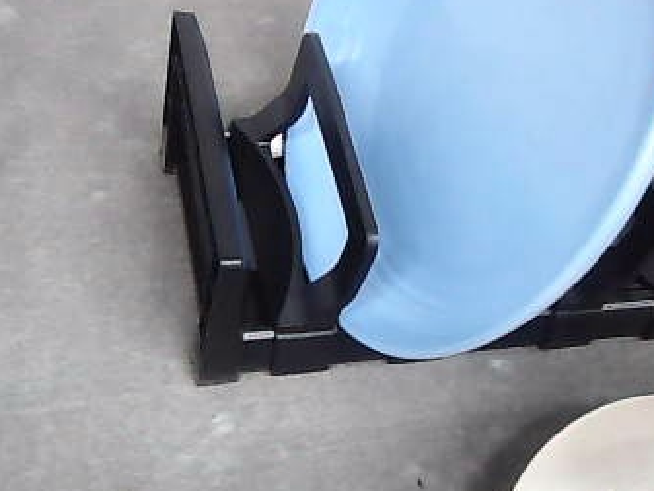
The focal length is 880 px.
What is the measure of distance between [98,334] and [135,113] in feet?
0.395

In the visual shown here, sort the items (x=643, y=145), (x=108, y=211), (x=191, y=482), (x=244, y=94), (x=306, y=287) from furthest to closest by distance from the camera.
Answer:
(x=244, y=94), (x=108, y=211), (x=306, y=287), (x=191, y=482), (x=643, y=145)

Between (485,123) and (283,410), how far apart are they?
0.441 feet

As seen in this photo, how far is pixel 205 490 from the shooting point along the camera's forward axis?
0.319 meters

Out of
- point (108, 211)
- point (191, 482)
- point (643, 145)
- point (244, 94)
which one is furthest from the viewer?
point (244, 94)

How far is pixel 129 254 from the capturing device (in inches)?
14.72

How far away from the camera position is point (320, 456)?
0.336 metres

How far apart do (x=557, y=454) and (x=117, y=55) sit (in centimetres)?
27.8

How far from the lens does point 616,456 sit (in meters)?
0.345

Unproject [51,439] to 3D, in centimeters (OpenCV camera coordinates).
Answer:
(-9.9, 7.0, 31.9)

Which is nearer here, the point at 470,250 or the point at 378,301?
the point at 470,250

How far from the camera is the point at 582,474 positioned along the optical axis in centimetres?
33.7

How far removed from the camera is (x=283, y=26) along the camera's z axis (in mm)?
481

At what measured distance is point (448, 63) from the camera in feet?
1.158

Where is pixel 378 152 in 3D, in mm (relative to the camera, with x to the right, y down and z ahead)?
(22, -39, 378)

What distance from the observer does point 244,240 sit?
0.975 feet

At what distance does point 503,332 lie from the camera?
276 mm

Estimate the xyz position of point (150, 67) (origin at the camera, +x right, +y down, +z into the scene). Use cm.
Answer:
(-8.5, -8.6, 44.2)

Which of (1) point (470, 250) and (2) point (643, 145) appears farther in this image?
(1) point (470, 250)

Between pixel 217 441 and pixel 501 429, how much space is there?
4.63 inches

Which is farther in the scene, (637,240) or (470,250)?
(637,240)

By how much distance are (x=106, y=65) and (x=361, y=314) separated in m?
0.189

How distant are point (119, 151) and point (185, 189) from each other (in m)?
0.046
